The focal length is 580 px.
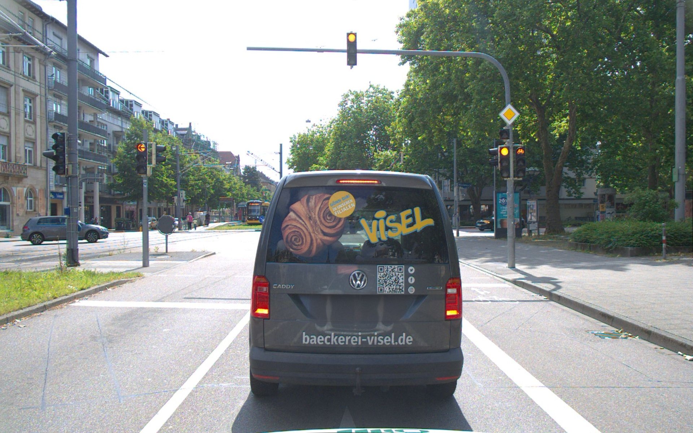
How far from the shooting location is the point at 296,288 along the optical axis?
4.19 meters

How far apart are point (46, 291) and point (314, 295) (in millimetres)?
7150

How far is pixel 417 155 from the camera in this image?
6969cm

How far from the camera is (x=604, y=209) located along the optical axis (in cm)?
3662

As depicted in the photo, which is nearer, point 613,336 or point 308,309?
point 308,309

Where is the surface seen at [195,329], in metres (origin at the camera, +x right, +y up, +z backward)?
(-2.06, -1.46, -7.66)

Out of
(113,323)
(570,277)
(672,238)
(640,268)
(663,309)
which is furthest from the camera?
(672,238)

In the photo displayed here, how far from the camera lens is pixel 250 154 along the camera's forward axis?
56.0 m

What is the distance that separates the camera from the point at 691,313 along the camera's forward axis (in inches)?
323

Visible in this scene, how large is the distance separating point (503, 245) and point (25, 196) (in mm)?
41065

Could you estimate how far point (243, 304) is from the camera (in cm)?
975

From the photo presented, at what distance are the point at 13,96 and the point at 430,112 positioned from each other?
33461 millimetres

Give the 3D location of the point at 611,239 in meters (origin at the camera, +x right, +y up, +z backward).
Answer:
(8.37, -0.82, -18.81)

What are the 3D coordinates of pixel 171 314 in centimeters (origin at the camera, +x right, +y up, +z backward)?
(-265, -142, -858)

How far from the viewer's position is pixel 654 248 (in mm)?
17511

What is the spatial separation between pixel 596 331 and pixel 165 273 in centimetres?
998

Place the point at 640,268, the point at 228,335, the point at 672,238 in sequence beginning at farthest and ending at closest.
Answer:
the point at 672,238 → the point at 640,268 → the point at 228,335

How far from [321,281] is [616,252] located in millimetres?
16583

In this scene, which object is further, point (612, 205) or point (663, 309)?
point (612, 205)

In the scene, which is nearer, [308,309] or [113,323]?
[308,309]

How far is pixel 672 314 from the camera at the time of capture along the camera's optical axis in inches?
321

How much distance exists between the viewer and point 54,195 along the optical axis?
179 ft

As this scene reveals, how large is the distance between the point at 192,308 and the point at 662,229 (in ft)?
48.6
